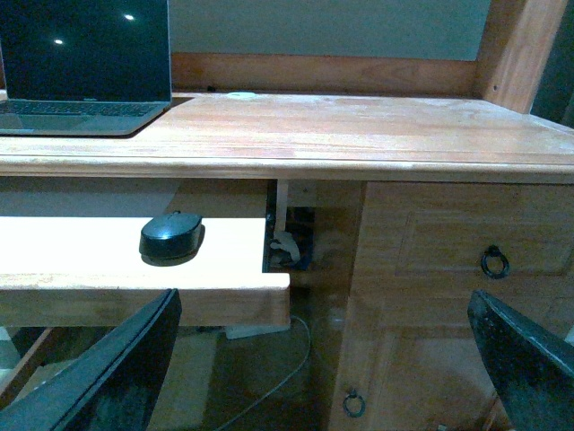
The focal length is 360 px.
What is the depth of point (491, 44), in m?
0.788
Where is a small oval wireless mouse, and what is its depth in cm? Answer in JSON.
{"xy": [172, 235], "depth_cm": 35.7}
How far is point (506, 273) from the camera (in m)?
0.489
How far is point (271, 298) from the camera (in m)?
0.317
